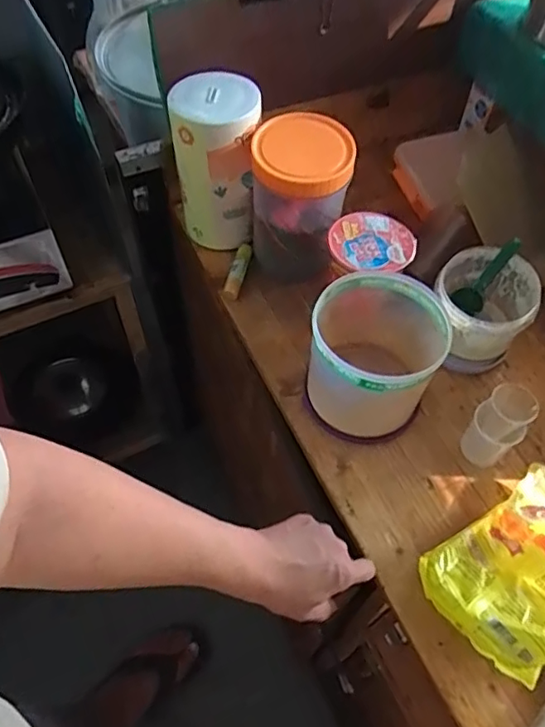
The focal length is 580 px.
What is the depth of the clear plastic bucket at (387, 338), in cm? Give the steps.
Opposite edges: (378, 271), (378, 438)
Actual size ≈ 19.0 cm
Apparent size = 438 - 271 = 167 px
Distance from the camera = focal length * actual size / apparent size = 580 * 19.0 / 167 = 66.0 cm
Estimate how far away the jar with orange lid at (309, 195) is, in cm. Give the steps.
Opposite edges: (298, 110), (303, 279)
Actual size ≈ 21.6 cm
Apparent size = sqrt((303 - 298)^2 + (279 - 110)^2) = 169 px
Distance from the camera = focal length * actual size / apparent size = 580 * 21.6 / 169 = 74.1 cm
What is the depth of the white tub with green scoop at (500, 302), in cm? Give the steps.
Opposite edges: (479, 246), (479, 373)
Actual size ≈ 15.8 cm
Apparent size = 373 - 246 = 127 px
Distance from the camera = focal length * actual size / apparent size = 580 * 15.8 / 127 = 72.2 cm
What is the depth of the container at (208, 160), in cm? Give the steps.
Opposite edges: (214, 70), (214, 250)
Actual size ≈ 23.9 cm
Apparent size = 250 - 70 = 180 px
Distance from the camera = focal length * actual size / apparent size = 580 * 23.9 / 180 = 77.0 cm
